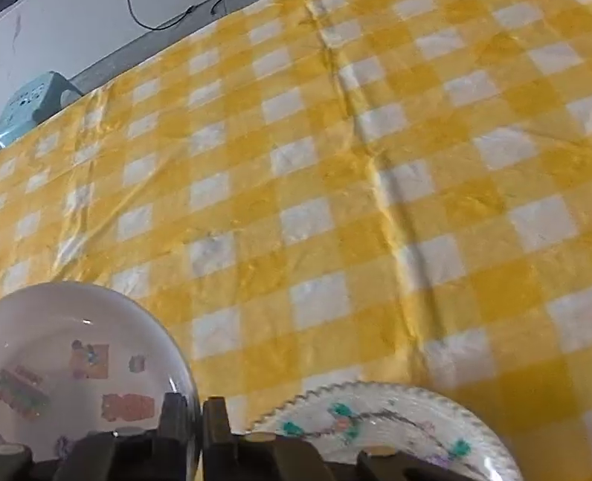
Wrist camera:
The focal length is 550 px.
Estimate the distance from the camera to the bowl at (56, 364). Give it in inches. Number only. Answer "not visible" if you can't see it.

6.0

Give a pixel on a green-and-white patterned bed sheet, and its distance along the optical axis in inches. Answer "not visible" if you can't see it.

not visible

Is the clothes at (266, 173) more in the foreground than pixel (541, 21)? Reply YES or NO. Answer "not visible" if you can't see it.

not visible

